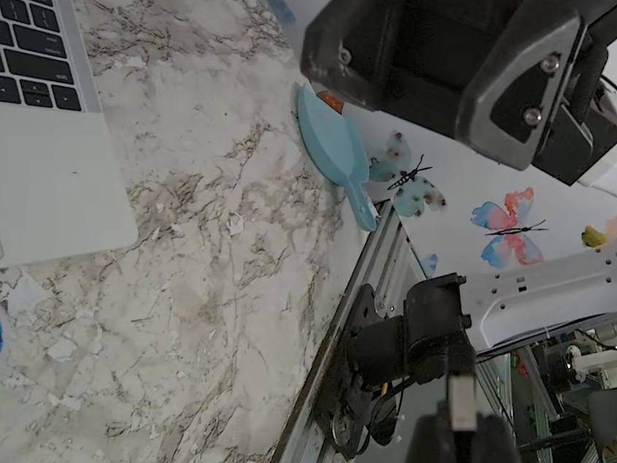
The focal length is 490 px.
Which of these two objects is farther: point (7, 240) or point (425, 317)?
point (425, 317)

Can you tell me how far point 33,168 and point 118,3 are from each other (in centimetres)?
18.2

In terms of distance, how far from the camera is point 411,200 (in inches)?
32.84

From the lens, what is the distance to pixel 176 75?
1.656ft

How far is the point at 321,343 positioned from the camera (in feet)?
1.894

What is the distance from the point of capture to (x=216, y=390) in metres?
0.438

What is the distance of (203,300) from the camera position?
1.486 feet

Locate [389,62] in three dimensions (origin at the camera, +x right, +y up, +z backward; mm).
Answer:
(33, 64, -192)

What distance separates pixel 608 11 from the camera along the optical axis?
0.675ft

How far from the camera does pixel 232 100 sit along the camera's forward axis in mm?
566

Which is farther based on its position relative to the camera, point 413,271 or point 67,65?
point 413,271

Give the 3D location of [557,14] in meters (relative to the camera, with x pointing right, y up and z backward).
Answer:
(0.081, 0.067, -0.141)

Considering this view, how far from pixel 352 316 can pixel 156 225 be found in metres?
0.271

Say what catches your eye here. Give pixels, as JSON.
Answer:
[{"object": "receiver", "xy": [462, 401]}]

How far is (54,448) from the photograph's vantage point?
1.111 feet

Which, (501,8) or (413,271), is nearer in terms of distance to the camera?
(501,8)

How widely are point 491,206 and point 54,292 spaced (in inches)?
24.48

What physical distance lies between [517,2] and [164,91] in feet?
1.264
